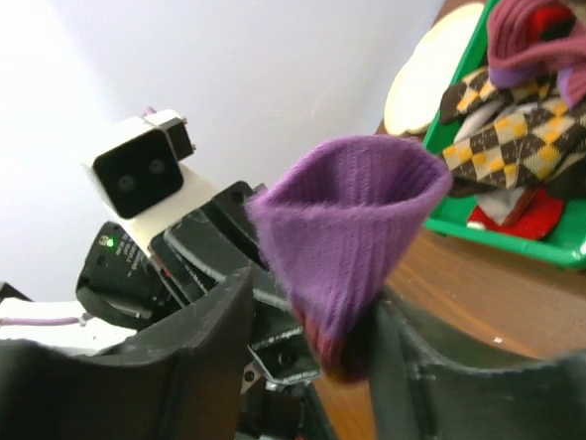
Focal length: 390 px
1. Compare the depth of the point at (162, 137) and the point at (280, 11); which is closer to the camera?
the point at (162, 137)
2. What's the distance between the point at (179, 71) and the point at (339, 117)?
30.1 cm
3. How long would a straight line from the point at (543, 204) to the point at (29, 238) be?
76.3 cm
